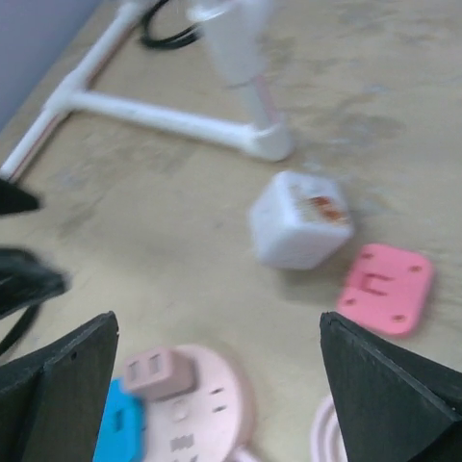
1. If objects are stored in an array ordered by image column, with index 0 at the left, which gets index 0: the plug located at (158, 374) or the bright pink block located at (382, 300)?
the plug
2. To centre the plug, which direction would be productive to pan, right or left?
left
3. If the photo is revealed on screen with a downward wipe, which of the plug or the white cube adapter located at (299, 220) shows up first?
the white cube adapter
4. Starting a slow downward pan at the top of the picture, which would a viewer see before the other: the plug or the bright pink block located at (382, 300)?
the bright pink block
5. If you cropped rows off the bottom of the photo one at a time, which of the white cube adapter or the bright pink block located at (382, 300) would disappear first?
the bright pink block
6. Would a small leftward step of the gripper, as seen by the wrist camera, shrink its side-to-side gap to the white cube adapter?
no
